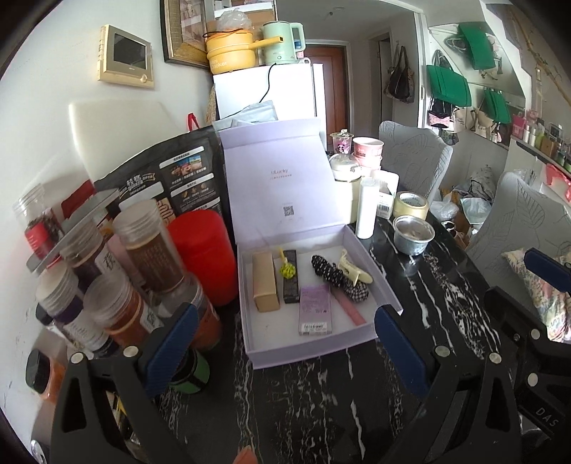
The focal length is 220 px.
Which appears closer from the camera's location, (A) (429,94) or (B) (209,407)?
(B) (209,407)

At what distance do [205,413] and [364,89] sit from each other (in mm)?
3620

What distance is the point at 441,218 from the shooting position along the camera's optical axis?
1.509 meters

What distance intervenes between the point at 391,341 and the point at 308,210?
359 millimetres

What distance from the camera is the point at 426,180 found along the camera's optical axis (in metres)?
0.588

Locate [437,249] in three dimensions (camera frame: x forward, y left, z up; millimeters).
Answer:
(425, -360, -18)

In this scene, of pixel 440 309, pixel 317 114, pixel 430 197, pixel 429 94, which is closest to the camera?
pixel 440 309

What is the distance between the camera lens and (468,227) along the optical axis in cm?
129.9

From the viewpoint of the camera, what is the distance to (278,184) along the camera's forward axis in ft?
1.433

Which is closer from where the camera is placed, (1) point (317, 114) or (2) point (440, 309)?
(2) point (440, 309)

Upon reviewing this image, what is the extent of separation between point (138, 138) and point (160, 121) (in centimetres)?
13.0

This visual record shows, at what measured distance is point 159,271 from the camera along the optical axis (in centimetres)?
22.2

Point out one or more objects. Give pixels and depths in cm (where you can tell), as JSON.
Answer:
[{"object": "red canister", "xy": [202, 253], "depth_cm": 29.2}, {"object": "open lilac gift box", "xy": [323, 348], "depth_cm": 27.5}, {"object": "yellow-green hair tie", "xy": [287, 270]}, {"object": "gold box", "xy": [265, 286], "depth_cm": 33.8}, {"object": "white tube", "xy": [368, 211], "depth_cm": 44.1}, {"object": "lilac card", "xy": [315, 314], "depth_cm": 32.2}]

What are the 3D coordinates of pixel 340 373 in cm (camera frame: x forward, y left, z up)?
(26.1, -7.8, -18.4)

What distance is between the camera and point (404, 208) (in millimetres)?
497

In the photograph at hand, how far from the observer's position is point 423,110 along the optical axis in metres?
1.366

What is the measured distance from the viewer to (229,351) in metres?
0.300

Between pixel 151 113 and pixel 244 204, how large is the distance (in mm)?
384
